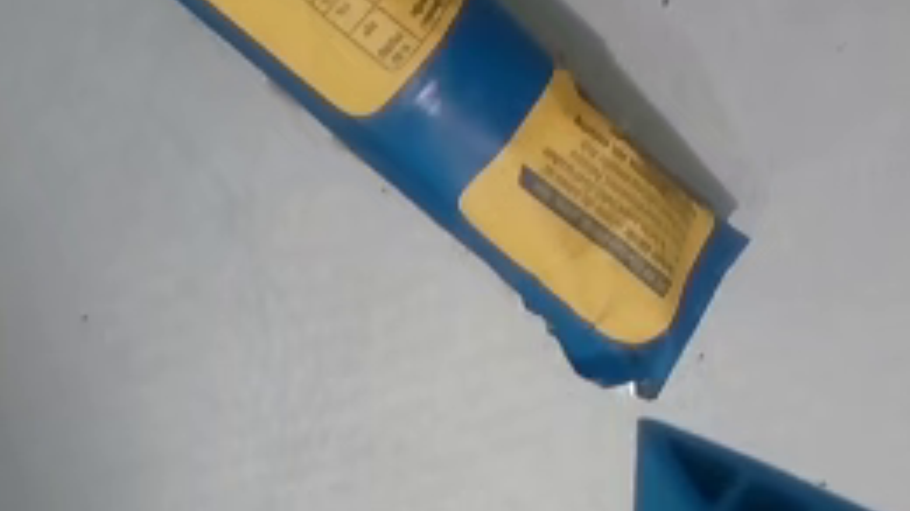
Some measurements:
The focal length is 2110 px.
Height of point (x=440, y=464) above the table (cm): 0
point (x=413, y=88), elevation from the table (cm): 3
